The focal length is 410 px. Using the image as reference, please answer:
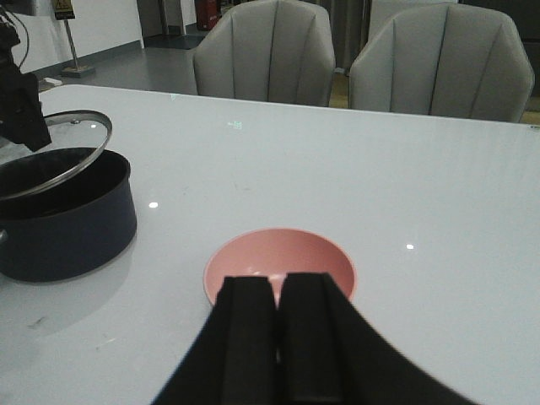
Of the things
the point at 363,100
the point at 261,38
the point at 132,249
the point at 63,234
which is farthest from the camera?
the point at 261,38

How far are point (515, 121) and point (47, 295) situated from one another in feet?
3.67

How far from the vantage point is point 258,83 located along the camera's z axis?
143.6 cm

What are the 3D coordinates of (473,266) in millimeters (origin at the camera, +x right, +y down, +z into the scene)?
(226, 80, 458)

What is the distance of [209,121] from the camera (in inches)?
33.88

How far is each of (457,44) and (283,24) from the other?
20.99 inches

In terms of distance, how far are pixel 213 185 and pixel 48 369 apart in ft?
1.09

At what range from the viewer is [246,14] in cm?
138.6

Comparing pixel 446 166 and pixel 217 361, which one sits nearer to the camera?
pixel 217 361

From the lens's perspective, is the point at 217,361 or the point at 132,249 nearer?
the point at 217,361

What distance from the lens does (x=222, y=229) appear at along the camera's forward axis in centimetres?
52.5

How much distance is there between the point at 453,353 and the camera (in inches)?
14.19

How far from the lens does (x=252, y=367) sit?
76mm

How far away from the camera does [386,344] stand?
0.08 m

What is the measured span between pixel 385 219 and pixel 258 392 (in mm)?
492

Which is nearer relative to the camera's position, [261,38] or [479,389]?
[479,389]

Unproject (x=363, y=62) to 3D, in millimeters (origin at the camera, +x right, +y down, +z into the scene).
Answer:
(274, -372, 1194)

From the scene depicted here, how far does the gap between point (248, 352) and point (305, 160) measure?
62.5 centimetres

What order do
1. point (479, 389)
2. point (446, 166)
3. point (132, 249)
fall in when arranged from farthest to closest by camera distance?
point (446, 166)
point (132, 249)
point (479, 389)

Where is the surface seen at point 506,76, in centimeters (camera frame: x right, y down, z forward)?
(61.8, -30.1, 108.3)

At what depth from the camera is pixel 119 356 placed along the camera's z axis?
36.2cm

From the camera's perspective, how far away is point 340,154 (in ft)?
2.34

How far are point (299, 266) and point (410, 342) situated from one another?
0.12 m
